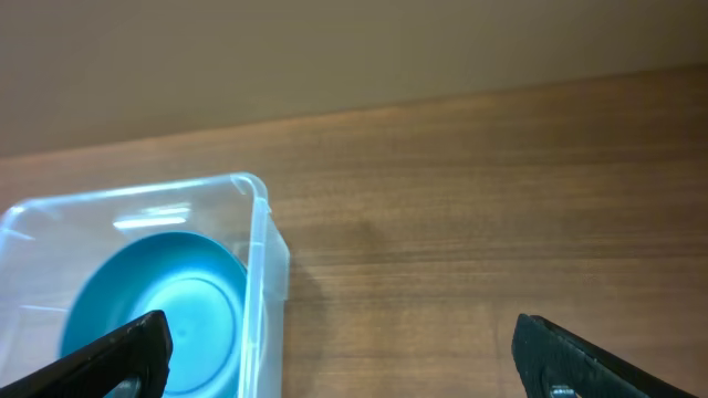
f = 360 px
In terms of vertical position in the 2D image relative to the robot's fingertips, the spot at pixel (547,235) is further up.
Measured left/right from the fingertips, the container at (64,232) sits 31cm to the left.
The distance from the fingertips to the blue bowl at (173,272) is 36cm.
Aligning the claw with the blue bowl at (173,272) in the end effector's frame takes 20cm to the left and 17cm down.
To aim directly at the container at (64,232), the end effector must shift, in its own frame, down.
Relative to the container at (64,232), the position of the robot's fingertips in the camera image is lower.
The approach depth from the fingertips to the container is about 26cm.
